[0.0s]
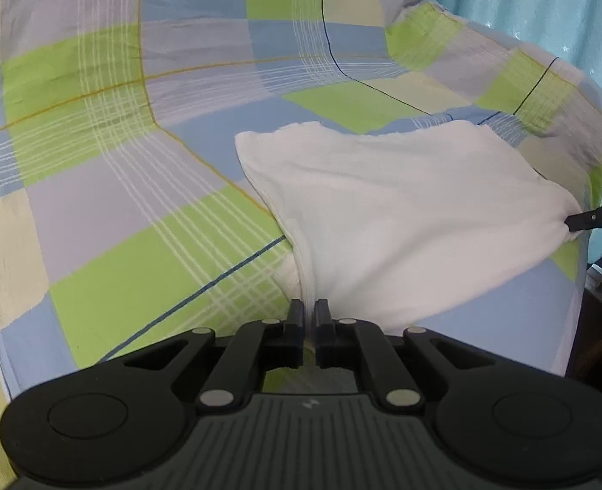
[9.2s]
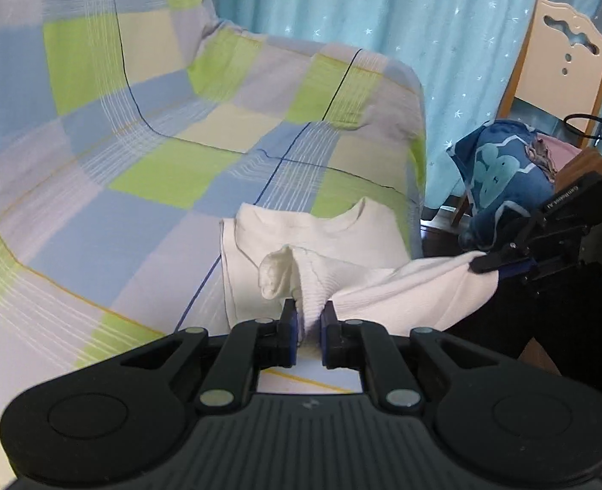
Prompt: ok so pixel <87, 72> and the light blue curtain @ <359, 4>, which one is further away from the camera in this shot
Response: the light blue curtain @ <359, 4>

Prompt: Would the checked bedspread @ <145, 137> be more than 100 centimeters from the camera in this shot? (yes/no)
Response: no

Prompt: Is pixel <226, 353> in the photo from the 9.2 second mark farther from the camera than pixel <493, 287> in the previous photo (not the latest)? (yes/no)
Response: no

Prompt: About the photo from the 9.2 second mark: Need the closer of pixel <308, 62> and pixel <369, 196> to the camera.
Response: pixel <369, 196>

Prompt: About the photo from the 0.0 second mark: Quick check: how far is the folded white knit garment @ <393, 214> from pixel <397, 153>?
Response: roughly 11.0 centimeters

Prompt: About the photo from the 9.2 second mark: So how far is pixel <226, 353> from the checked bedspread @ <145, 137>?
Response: roughly 57.4 centimeters

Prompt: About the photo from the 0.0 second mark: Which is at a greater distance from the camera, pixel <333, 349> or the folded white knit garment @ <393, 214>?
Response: the folded white knit garment @ <393, 214>

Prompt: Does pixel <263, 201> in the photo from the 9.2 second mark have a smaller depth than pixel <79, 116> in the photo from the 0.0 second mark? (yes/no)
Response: no

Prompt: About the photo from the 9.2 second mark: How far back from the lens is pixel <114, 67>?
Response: roughly 43.4 centimeters

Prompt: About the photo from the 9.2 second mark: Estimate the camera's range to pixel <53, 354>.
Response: roughly 23.0 centimeters

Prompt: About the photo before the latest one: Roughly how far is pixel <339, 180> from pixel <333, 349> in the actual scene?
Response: roughly 19.4 centimeters

